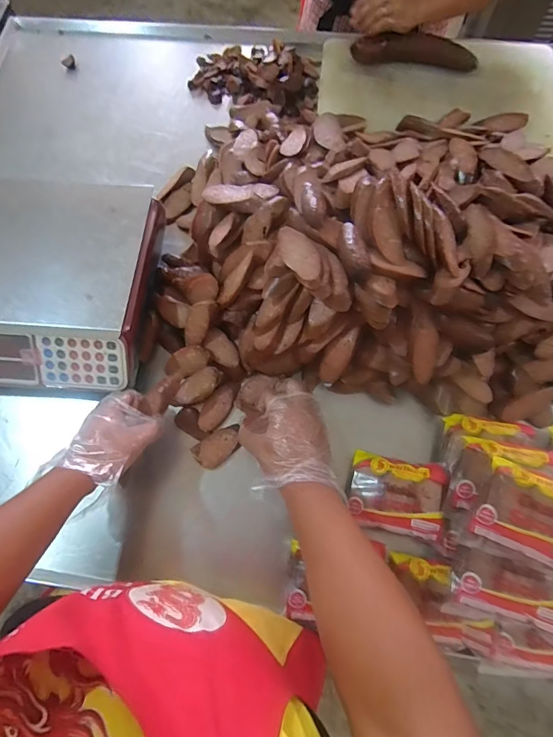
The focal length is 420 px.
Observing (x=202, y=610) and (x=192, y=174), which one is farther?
(x=192, y=174)

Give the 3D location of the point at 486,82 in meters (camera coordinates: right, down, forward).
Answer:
(0.391, -0.531, 0.784)

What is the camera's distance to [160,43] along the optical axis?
903 millimetres

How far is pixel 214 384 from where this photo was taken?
63.9 centimetres

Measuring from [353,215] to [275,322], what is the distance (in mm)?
176

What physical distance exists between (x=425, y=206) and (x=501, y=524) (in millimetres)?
392

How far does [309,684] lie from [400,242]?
0.543 m

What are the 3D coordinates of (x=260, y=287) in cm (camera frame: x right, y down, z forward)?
(-2.2, -11.3, 59.3)

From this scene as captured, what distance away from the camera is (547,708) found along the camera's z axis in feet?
3.902

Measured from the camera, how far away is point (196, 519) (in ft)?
1.978

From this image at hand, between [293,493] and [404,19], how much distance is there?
0.836m

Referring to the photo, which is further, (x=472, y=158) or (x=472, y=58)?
(x=472, y=58)

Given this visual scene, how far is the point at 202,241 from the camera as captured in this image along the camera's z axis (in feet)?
2.168

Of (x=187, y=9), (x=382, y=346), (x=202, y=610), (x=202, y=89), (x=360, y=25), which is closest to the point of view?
(x=202, y=610)

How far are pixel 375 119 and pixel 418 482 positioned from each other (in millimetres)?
651

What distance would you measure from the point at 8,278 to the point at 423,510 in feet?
2.158

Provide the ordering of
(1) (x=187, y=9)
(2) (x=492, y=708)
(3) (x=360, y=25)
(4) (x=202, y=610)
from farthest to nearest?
(1) (x=187, y=9)
(2) (x=492, y=708)
(3) (x=360, y=25)
(4) (x=202, y=610)

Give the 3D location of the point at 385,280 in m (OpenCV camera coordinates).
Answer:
(0.138, -0.112, 0.535)

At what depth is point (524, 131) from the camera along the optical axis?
2.409ft

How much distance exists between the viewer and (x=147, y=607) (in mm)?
356

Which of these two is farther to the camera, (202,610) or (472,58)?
(472,58)

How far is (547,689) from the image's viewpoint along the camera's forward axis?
1192 millimetres

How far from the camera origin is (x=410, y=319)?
56.2cm
